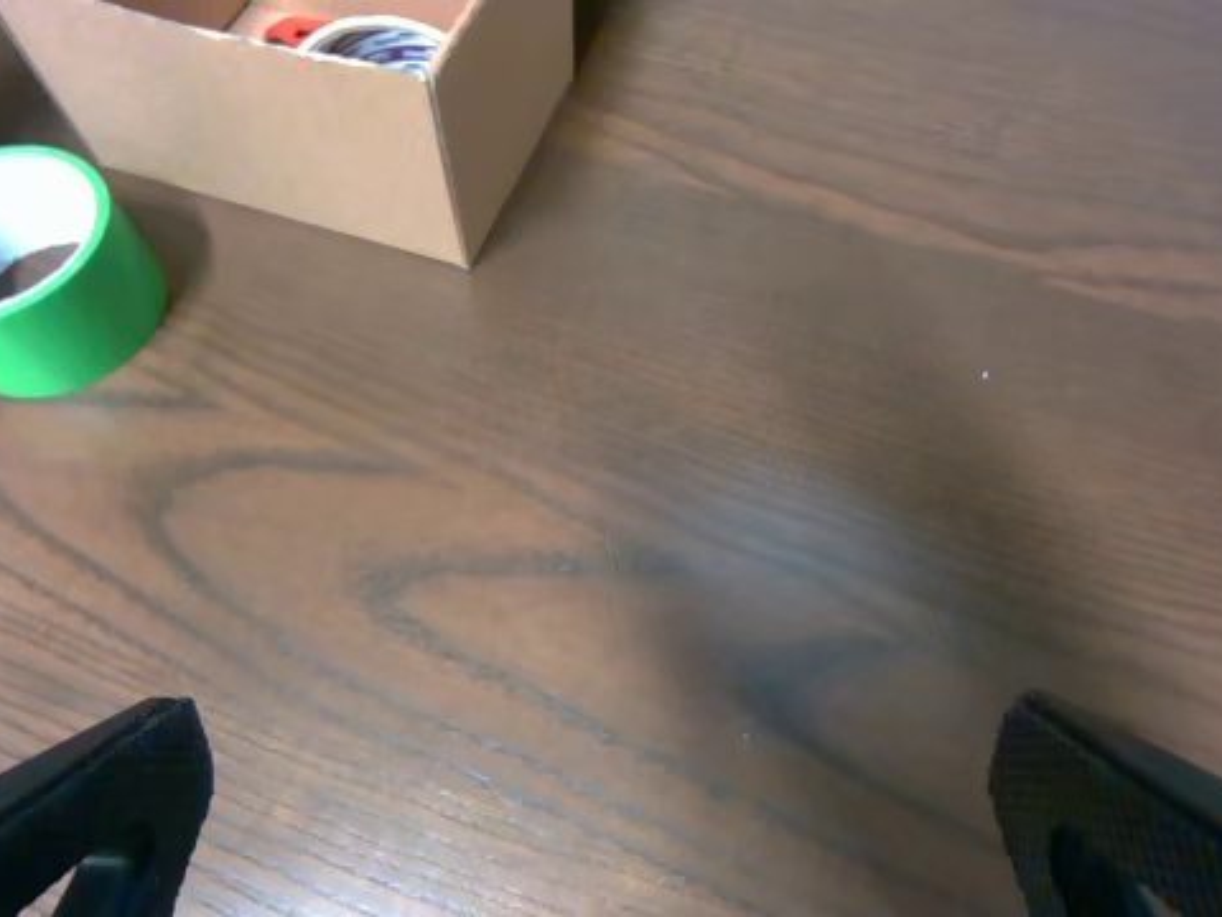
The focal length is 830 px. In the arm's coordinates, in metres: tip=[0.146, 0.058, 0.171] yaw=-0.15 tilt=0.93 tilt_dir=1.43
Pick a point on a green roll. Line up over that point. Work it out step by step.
Green roll: pixel (19, 202)
Where the gripper would land: (600, 853)
Gap right in the picture: about -0.242 m
Gap up in the picture: about 0.238 m
Picture right, in the arm's axes = (cos(yaw), sin(yaw)) = (cos(-0.15), sin(-0.15)) = (0.989, -0.149)
Picture up, in the arm's axes = (-sin(yaw), cos(yaw)) = (0.149, 0.989)
Move = gap right * picture right + gap up * picture up = -0.242 * (0.989, -0.149) + 0.238 * (0.149, 0.989) = (-0.204, 0.271) m
Goal = tip + move = (0.146, 0.058) + (-0.204, 0.271) = (-0.058, 0.329) m
Distance to move = sqrt((-0.204)^2 + 0.271^2) = 0.339 m
Lined up before moving (within 0.02 m)? 0.339 >= 0.02, so no
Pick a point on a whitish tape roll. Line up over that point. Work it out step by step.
Whitish tape roll: pixel (395, 42)
Where the gripper would land: (600, 853)
Gap right in the picture: about -0.096 m
Gap up in the picture: about 0.336 m
Picture right, in the arm's axes = (cos(yaw), sin(yaw)) = (cos(-0.15), sin(-0.15)) = (0.989, -0.149)
Picture up, in the arm's axes = (-sin(yaw), cos(yaw)) = (0.149, 0.989)
Move = gap right * picture right + gap up * picture up = -0.096 * (0.989, -0.149) + 0.336 * (0.149, 0.989) = (-0.045, 0.347) m
Goal = tip + move = (0.146, 0.058) + (-0.045, 0.347) = (0.101, 0.405) m
Distance to move = sqrt((-0.045)^2 + 0.347^2) = 0.350 m
Lined up before moving (within 0.02 m)? 0.350 >= 0.02, so no
